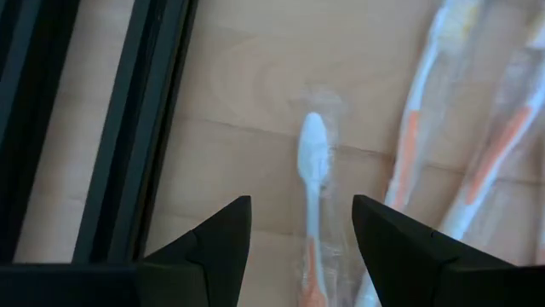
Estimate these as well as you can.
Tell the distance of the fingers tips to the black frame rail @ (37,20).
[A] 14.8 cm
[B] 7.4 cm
A
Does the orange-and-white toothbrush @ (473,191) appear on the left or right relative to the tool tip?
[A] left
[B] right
B
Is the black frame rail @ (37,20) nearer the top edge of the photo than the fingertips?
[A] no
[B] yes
B
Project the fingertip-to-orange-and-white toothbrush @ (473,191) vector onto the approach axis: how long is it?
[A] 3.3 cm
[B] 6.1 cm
A
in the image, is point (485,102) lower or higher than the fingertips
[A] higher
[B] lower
A
